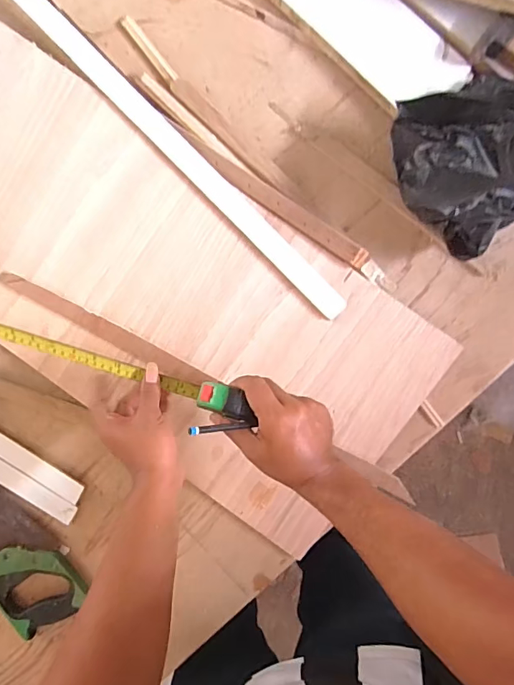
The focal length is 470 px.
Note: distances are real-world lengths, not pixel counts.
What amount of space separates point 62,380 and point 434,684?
577 millimetres

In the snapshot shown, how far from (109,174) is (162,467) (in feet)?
1.325

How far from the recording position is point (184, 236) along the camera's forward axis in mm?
636

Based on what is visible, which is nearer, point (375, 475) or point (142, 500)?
point (142, 500)

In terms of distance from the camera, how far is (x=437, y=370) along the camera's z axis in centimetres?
63.2

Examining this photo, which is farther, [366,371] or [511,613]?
[366,371]

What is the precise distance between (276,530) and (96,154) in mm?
557

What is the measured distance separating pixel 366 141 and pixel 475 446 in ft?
3.427

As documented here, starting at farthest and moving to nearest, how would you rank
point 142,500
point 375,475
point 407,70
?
point 407,70 → point 375,475 → point 142,500

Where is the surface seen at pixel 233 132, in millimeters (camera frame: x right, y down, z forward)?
(-35, -275, 663)

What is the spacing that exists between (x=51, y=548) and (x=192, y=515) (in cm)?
20.4

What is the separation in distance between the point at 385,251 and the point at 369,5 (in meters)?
0.311

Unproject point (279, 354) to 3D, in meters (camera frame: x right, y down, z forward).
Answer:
(0.027, 0.020, 0.629)

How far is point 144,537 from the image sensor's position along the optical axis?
0.421 meters

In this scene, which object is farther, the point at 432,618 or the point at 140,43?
the point at 140,43

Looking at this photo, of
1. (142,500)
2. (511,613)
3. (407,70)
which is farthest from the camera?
(407,70)

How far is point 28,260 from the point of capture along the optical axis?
62.2cm

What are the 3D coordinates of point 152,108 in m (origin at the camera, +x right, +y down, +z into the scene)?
(-0.141, -0.303, 0.644)

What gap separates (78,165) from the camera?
63.5 cm

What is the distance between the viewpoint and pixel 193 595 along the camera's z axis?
0.607 m

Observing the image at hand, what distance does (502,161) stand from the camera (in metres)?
0.556

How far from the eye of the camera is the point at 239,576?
2.021 feet

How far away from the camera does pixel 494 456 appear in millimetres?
1400
